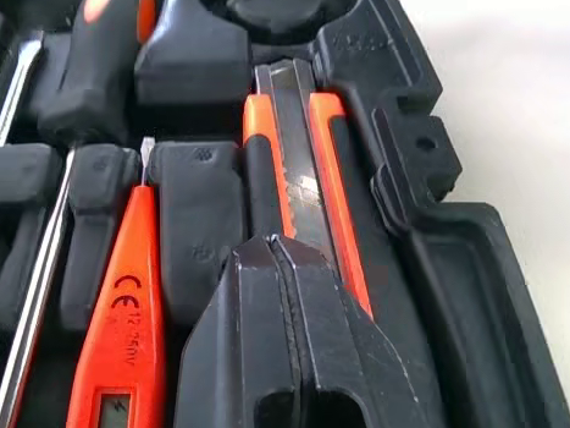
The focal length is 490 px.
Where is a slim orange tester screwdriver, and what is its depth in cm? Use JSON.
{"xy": [125, 350], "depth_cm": 9.5}
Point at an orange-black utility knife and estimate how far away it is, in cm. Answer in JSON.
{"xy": [299, 166], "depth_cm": 12.3}
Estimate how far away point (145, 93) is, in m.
0.142
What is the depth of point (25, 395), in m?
0.096
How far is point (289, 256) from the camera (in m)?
0.084
